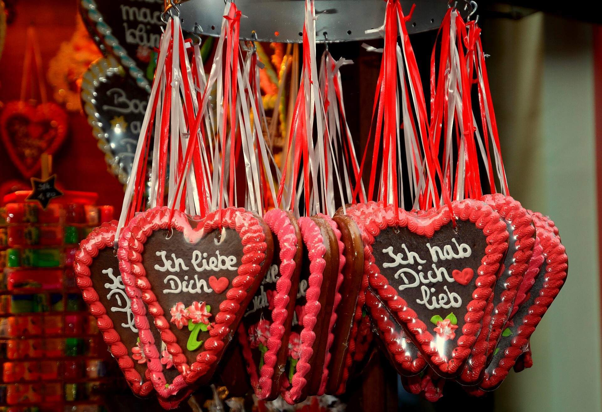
* **measured depth of the star-shaped chalkboard price tag (meters):** 1.28
* **pixel (14, 330) camera depth (meters):** 1.26
* **pixel (259, 2) distance from viewpoint (meters):** 1.04
* **dist pixel (60, 268) to the star-shaped chalkboard price tag at (44, 190) (meters):** 0.11
* **true distance pixel (368, 263) to pixel (14, 330) (meters):** 0.61
* **pixel (368, 263) observed depth (meters):** 0.87
